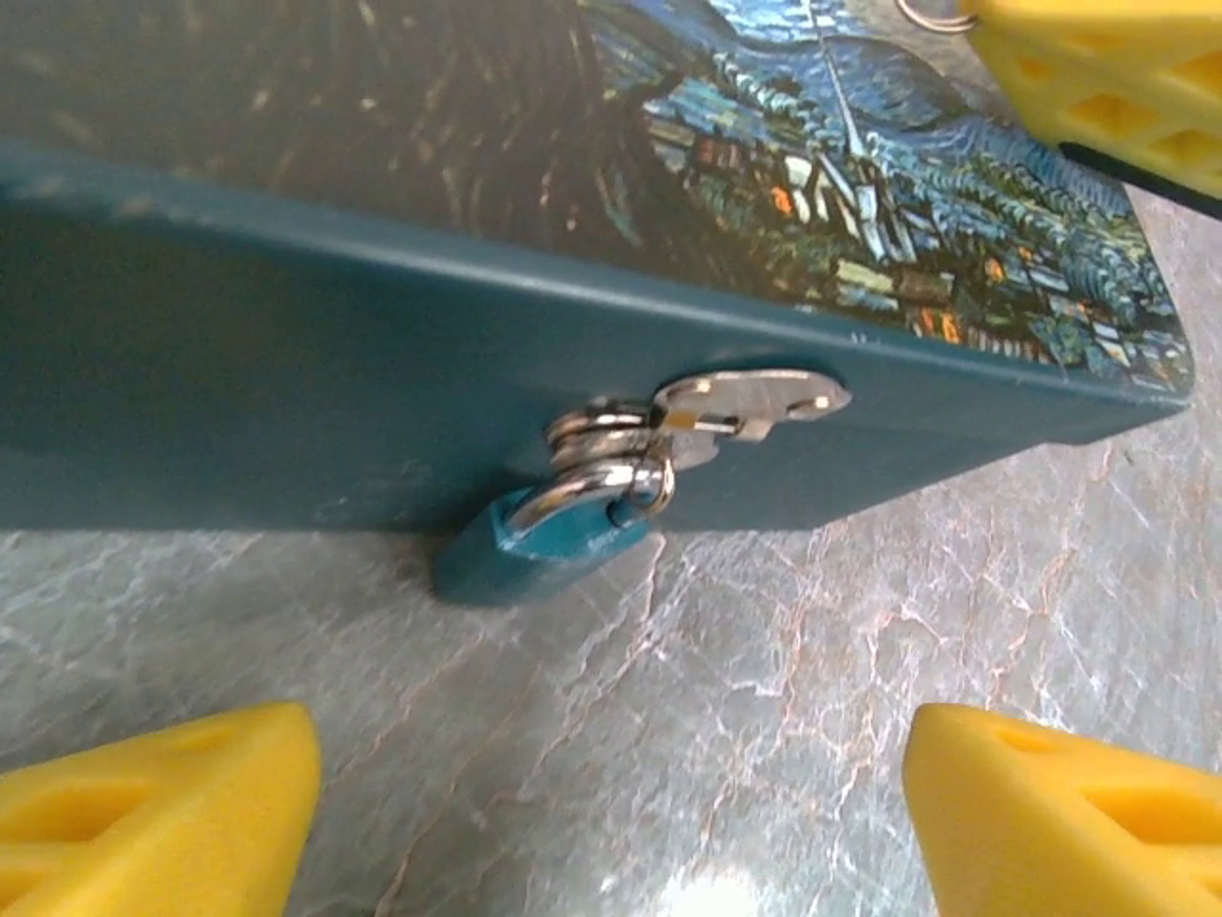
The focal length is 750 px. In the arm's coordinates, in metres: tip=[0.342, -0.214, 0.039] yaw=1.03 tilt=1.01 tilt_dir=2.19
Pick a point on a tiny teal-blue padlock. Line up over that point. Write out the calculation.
Tiny teal-blue padlock: at (541, 541)
Going straight down, the gripper lands at: (514, 752)
Gap right in the picture ≈ -0.012 m (measured in the arm's xy plane; from this camera angle, the point appears right of the landing spot)
Gap up in the picture ≈ 0.023 m
Picture right, in the arm's axes = (cos(yaw), sin(yaw)) = (cos(1.03), sin(1.03)) = (0.515, 0.857)
Picture up, in the arm's axes = (-sin(yaw), cos(yaw)) = (-0.857, 0.515)
Move = gap right × picture right + gap up × picture up = -0.012 × (0.515, 0.857) + 0.023 × (-0.857, 0.515) = (-0.026, 0.002) m
New position = tip + move = (0.342, -0.214) + (-0.026, 0.002) = (0.316, -0.212) m
Distance to move = √((-0.026)² + 0.002²) = 0.026 m
Lined up before moving (within 0.02 m)? 0.026 ≥ 0.02, so no
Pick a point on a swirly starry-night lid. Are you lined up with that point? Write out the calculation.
Swirly starry-night lid: at (802, 163)
Going straight down, the gripper lands at: (514, 752)
Gap right in the picture ≈ -0.007 m (measured in the arm's xy plane; from this camera angle, the point appears right of the landing spot)
Gap up in the picture ≈ 0.049 m
Picture right, in the arm's axes = (cos(yaw), sin(yaw)) = (cos(1.03), sin(1.03)) = (0.515, 0.857)
Picture up, in the arm's axes = (-sin(yaw), cos(yaw)) = (-0.857, 0.515)
Move = gap right × picture right + gap up × picture up = -0.007 × (0.515, 0.857) + 0.049 × (-0.857, 0.515) = (-0.046, 0.019) m
New position = tip + move = (0.342, -0.214) + (-0.046, 0.019) = (0.296, -0.195) m
Distance to move = √((-0.046)² + 0.019²) = 0.050 m
Lined up (within 0.02 m)? 0.050 ≥ 0.02, so no
